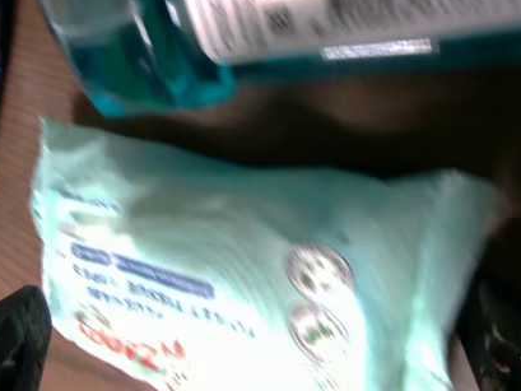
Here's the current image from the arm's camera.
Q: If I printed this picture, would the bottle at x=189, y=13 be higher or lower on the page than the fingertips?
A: higher
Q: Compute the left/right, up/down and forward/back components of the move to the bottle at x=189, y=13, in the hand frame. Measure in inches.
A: left 0.4 / up 2.5 / forward 0.1
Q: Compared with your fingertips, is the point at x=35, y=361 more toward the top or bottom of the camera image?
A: bottom
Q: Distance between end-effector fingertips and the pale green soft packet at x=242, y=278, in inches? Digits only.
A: 0.3
